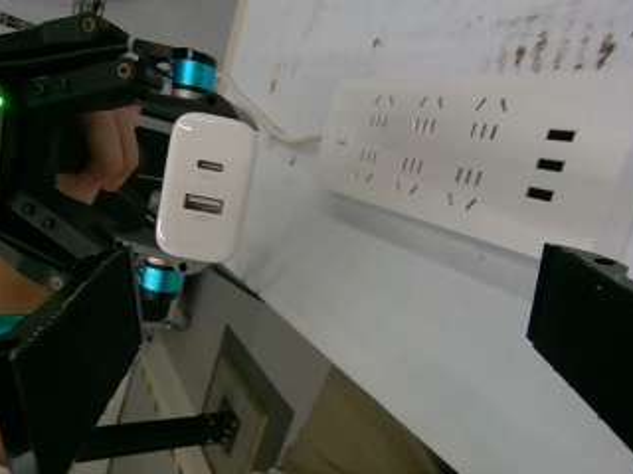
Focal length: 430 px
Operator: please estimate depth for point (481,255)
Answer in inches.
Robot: That's 10.2 in.
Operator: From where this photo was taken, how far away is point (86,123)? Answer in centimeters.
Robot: 19.3 cm, roughly.
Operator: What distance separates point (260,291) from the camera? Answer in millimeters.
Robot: Maybe 452 mm.
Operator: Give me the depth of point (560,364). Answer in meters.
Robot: Point (560,364) sits about 0.094 m away.
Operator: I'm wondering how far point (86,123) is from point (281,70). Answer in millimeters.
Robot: It's about 325 mm.
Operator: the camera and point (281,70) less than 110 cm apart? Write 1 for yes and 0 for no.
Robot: 1
